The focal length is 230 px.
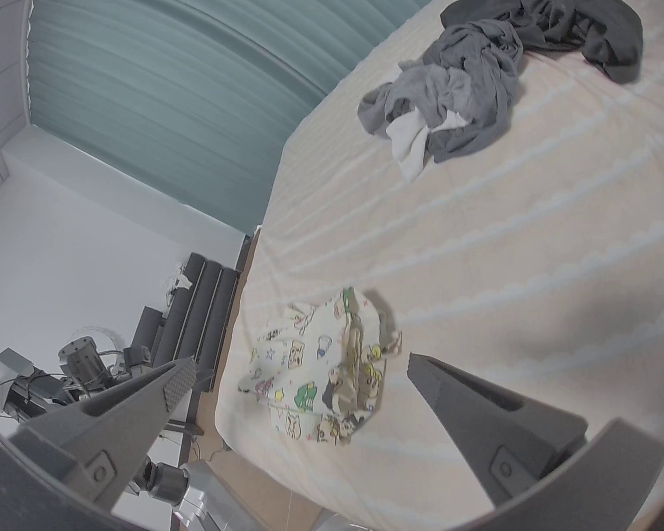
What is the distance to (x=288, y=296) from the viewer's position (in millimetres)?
533

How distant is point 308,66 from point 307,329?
145.1 cm

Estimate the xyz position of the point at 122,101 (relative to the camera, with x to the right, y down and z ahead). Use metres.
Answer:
(-1.533, -1.228, 0.992)

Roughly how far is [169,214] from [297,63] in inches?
69.84

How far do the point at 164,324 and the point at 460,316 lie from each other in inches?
83.46

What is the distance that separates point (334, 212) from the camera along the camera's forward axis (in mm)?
523

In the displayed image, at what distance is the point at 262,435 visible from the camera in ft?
1.239

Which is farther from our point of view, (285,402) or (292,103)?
(292,103)

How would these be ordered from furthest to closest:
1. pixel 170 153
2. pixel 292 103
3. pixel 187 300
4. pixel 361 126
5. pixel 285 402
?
pixel 187 300 → pixel 170 153 → pixel 292 103 → pixel 361 126 → pixel 285 402

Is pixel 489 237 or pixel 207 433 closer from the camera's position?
pixel 489 237

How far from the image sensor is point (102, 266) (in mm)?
1382

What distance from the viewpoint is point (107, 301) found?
1.391 meters

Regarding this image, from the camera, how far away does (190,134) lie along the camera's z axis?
53.80 inches

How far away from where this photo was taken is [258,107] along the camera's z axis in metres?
1.262

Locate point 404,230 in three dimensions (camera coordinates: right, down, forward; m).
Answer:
(0.114, -0.053, 0.350)

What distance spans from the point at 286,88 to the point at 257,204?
1.164 meters

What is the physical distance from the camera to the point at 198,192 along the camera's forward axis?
1.870 m

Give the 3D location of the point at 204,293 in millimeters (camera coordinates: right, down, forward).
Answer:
(-1169, 280, 1900)

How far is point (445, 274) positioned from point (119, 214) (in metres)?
2.434

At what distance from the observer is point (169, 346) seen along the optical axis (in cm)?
154.4

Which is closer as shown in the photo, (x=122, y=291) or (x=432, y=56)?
(x=432, y=56)

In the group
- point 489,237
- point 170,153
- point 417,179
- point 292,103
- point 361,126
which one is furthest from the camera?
point 170,153

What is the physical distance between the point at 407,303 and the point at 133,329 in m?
2.251
